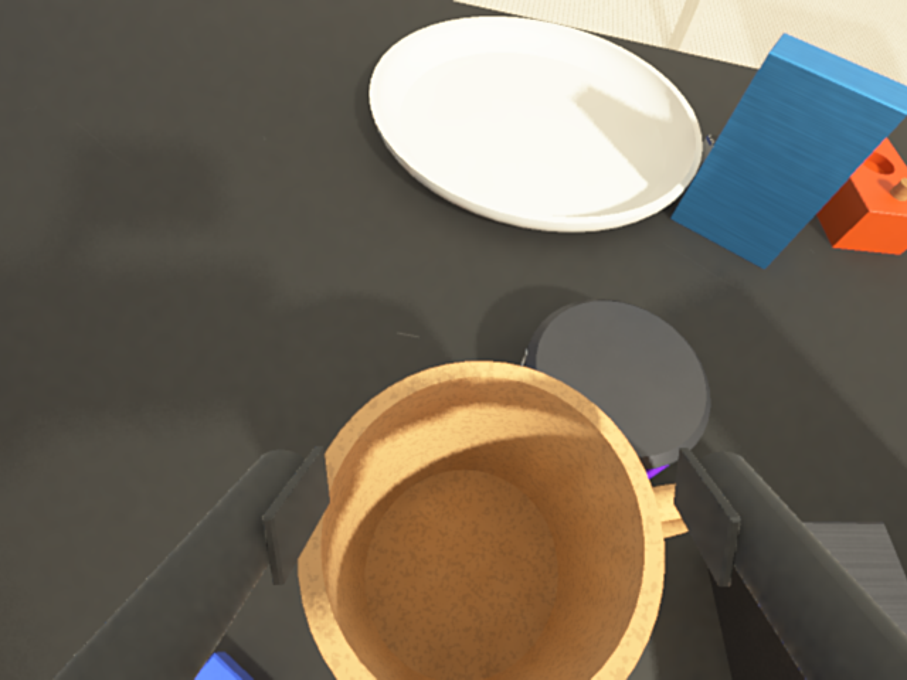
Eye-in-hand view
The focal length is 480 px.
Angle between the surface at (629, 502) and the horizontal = 89 deg
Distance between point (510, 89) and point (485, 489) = 30.0cm
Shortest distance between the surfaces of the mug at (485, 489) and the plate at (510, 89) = 13.3cm
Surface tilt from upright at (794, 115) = 0 deg
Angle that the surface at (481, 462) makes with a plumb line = 3 deg
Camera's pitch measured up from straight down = 32 deg
